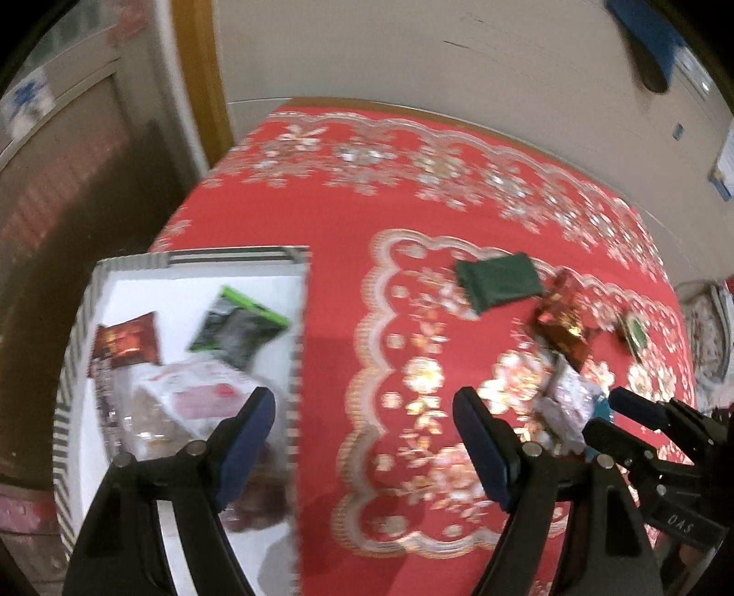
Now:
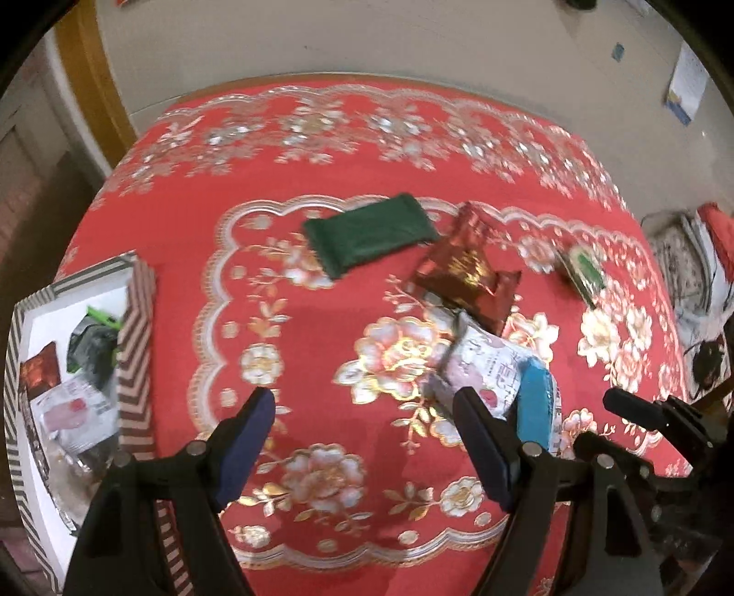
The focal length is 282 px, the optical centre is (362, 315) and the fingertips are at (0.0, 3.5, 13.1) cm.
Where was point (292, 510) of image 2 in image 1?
[432, 500]
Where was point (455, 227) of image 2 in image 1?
[556, 287]
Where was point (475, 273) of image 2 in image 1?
[576, 326]
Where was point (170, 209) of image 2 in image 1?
[314, 213]
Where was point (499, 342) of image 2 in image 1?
[583, 379]
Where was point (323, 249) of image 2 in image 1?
[472, 288]
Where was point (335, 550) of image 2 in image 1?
[457, 535]
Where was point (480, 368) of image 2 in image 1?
[573, 395]
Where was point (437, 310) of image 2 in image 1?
[543, 350]
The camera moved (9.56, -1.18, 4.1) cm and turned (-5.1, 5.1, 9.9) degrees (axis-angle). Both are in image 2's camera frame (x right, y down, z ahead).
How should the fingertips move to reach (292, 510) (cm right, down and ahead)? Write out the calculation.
Same point in image 1: (432, 500)
Lens distortion: too large to triangulate
Depth by eye ≈ 13.4 cm
Right of the camera ≈ -4.2 cm
Down from the camera ≈ 11.6 cm
From the fingertips = (right, down, depth) - fingertips = (-4.2, 11.6, 13.4) - (0.0, 3.5, 13.1) = (-4.2, 8.1, 0.3) cm
Is that point where the fingertips would close? no
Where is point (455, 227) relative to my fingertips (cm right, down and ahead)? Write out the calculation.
Same point in image 1: (556, 287)
Lens distortion: too large to triangulate
Depth by eye ≈ 21.4 cm
Right of the camera ≈ 7.6 cm
Down from the camera ≈ -7.2 cm
From the fingertips = (right, down, depth) - fingertips = (7.6, -7.2, 21.4) - (0.0, 3.5, 13.1) = (7.6, -10.7, 8.3) cm
Is that point where the fingertips would close? no
